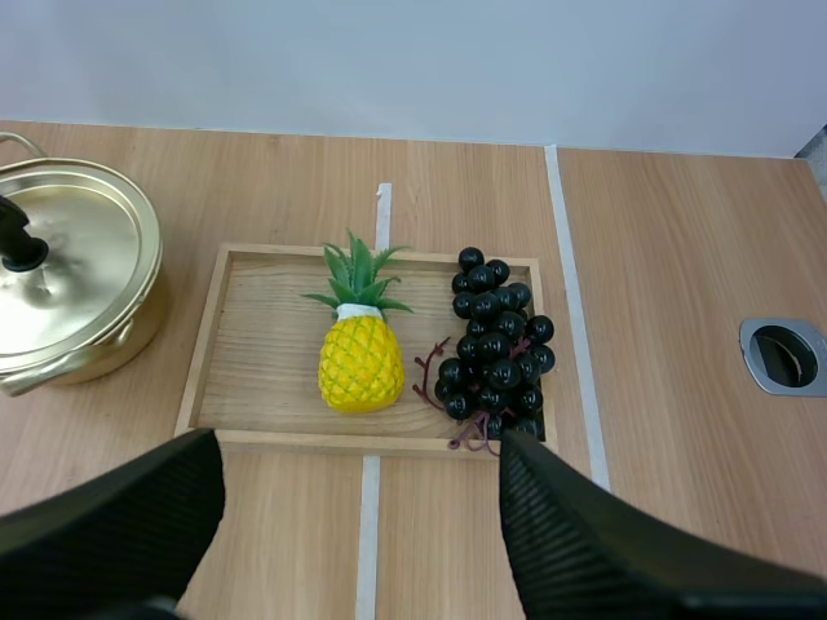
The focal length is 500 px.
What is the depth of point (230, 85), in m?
0.448
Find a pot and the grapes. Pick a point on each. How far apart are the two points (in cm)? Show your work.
Pot: pixel (65, 265), depth ≈ 32.9 cm
Grapes: pixel (498, 342), depth ≈ 33.1 cm
Offset across the image ≈ 29.1 cm
Depth offset = 33.1 − 32.9 = 0.2 cm
Distance = √(offset across the image² + depth offset²) = √(29.1² + 0.2²) = 29.1 cm
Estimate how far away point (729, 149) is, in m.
0.510
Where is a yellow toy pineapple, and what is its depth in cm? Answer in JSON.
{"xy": [358, 362], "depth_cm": 32.0}
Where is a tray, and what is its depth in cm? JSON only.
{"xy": [252, 375], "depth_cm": 37.3}
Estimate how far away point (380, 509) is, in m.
0.343
